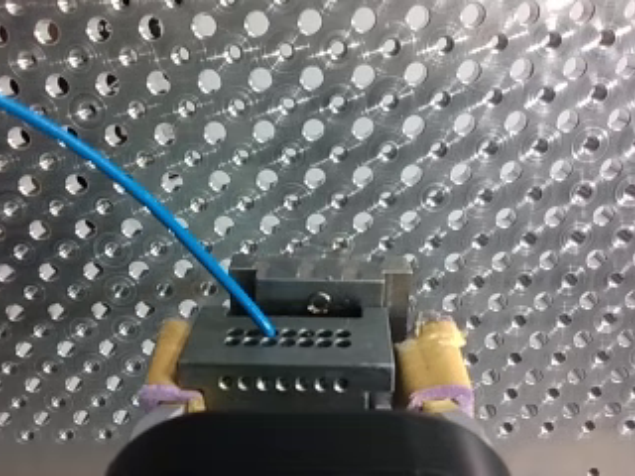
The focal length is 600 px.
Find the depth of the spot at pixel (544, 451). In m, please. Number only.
0.314
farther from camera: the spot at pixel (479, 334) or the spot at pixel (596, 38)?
spot at pixel (479, 334)
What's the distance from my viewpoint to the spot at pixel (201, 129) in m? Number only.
0.253
